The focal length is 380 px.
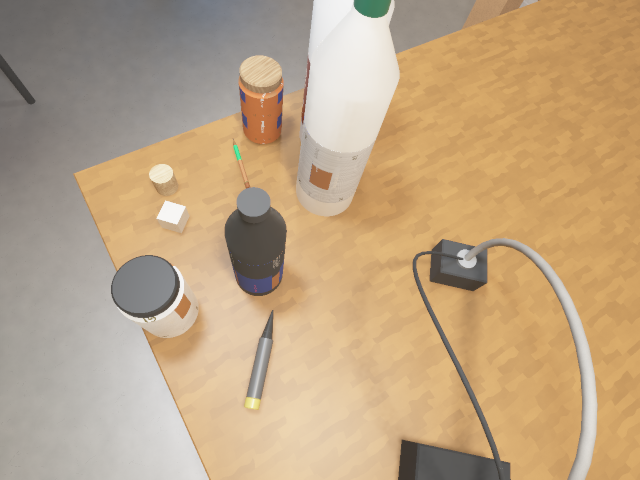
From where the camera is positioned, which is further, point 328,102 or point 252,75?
point 252,75

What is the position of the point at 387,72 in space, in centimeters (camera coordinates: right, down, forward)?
(6.2, -15.3, 35.1)

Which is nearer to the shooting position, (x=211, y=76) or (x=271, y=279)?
(x=271, y=279)

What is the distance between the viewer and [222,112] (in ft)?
5.11

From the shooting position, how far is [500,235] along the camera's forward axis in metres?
0.59

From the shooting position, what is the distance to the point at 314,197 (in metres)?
0.53

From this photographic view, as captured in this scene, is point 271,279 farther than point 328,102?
Yes

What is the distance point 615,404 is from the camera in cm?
50.7

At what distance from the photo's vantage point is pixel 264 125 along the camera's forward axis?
0.56m

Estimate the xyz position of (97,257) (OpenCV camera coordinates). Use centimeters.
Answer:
(-72.8, 5.7, 125.9)

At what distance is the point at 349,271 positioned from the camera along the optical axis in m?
0.54

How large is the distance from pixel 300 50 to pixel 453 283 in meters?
1.55

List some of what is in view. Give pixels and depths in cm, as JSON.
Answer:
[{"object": "block", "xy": [173, 217], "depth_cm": 50.9}, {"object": "marker", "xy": [260, 367], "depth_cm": 45.6}, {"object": "jar", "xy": [155, 296], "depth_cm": 37.7}, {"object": "bottle", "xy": [256, 242], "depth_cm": 37.0}]

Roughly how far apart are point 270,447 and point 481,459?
0.23 metres

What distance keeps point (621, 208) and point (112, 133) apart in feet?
5.13

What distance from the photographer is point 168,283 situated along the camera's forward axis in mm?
384

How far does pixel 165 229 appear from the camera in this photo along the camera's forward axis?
53.0 centimetres

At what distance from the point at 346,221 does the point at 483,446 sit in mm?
336
